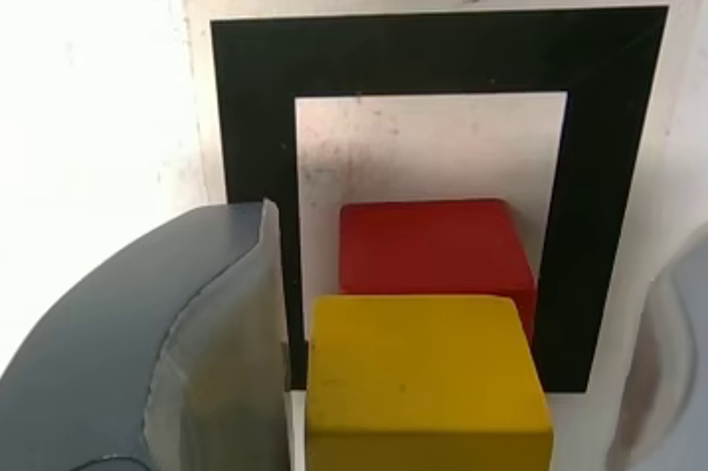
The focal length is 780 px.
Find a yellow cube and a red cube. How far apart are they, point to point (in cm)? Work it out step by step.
Yellow cube: pixel (426, 408), depth ≈ 12.9 cm
Red cube: pixel (457, 246), depth ≈ 17.3 cm
Offset in the image plane ≈ 3.3 cm
Depth offset = 17.3 - 12.9 = 4.4 cm
Straight-line distance = sqrt(offset in the image plane^2 + depth offset^2) = sqrt(3.3^2 + 4.4^2) = 5.5 cm
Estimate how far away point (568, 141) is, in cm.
17.9
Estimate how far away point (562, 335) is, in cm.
20.9
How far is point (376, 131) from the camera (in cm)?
18.2
